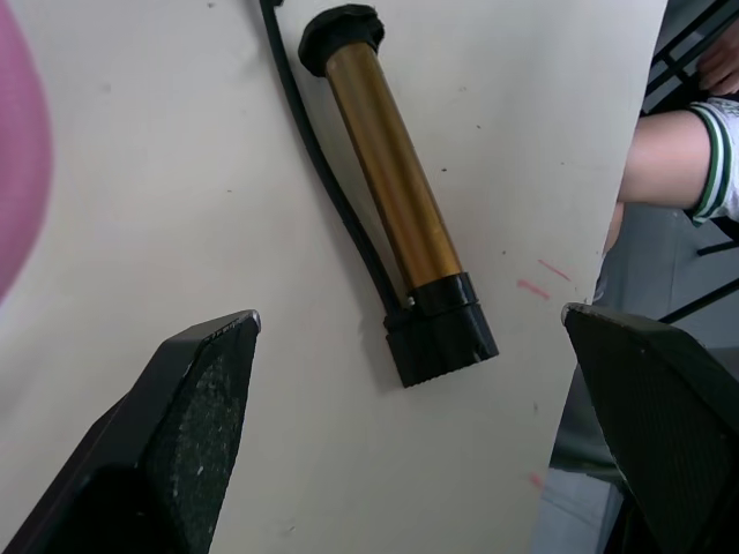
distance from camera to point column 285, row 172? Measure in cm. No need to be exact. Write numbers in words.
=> Twenty-one centimetres
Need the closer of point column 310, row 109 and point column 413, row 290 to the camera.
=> Point column 413, row 290
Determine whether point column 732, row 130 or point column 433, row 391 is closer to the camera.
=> Point column 433, row 391
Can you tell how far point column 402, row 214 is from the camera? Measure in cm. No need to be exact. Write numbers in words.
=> Twenty-one centimetres
